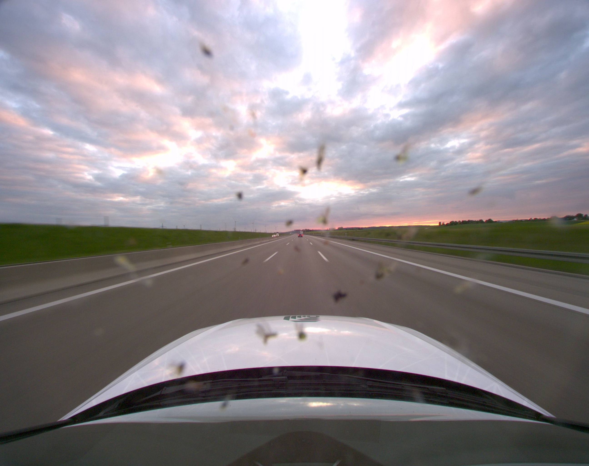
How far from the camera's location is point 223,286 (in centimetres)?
644

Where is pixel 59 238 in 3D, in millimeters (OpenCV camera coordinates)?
(-30307, 860, 27942)

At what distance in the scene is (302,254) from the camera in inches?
609

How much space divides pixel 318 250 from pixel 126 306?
49.5 feet

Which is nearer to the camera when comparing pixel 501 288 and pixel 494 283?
pixel 501 288

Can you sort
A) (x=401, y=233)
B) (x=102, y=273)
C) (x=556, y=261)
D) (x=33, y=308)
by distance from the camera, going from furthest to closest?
1. (x=401, y=233)
2. (x=556, y=261)
3. (x=102, y=273)
4. (x=33, y=308)

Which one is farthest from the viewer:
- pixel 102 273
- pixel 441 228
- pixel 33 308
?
pixel 441 228

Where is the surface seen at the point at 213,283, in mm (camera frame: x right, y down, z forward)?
(-2640, 1597, 6867)

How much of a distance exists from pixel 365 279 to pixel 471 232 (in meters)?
13.2

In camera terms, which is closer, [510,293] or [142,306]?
[142,306]

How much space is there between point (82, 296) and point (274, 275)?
5190mm

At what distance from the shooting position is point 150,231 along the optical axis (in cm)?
4732

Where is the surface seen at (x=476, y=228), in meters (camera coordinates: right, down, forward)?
(13.12, -0.27, 16.22)

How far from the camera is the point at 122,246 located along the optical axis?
35063 millimetres

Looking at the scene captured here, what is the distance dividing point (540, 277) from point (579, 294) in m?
2.16

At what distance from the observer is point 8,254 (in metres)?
21.6

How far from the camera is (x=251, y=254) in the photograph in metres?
16.5

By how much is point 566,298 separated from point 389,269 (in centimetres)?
460

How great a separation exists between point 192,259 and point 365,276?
34.1 ft

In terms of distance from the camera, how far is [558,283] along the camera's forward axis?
6.04m

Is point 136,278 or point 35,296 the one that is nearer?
point 35,296

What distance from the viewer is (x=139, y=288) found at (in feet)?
21.0

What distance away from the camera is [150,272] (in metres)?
9.01
